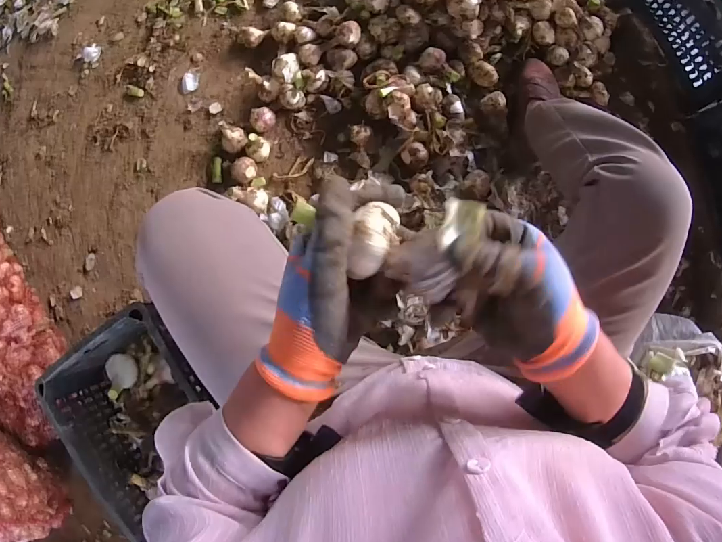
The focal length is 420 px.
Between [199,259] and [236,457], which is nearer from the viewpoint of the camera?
[236,457]

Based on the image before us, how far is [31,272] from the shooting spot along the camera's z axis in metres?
0.780

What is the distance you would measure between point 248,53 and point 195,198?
52.9 centimetres

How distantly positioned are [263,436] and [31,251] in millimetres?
902

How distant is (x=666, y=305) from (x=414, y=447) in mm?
731

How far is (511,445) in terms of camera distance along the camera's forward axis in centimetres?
22.7

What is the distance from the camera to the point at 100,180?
2.486ft

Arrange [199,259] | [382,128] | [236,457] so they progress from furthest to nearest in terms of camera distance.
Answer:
[382,128]
[199,259]
[236,457]

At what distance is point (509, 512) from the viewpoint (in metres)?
0.160

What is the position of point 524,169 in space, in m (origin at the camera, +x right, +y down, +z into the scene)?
(0.301, -0.184, 0.700)

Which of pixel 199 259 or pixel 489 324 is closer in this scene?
pixel 489 324

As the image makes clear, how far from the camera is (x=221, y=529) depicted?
22.6 centimetres

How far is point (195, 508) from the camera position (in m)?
0.236

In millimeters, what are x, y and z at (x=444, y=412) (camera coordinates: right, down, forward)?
(65, 106, 297)

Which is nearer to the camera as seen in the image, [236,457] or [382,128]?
[236,457]

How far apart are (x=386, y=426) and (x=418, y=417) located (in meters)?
0.026

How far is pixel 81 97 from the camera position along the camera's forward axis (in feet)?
2.505

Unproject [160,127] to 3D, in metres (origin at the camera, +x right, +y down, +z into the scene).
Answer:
(-0.414, -0.306, 0.757)

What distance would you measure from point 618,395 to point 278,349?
24.4cm

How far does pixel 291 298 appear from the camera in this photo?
250 millimetres

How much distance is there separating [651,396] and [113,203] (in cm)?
93.6

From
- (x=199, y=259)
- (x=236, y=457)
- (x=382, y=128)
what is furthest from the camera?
(x=382, y=128)

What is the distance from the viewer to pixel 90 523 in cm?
75.0
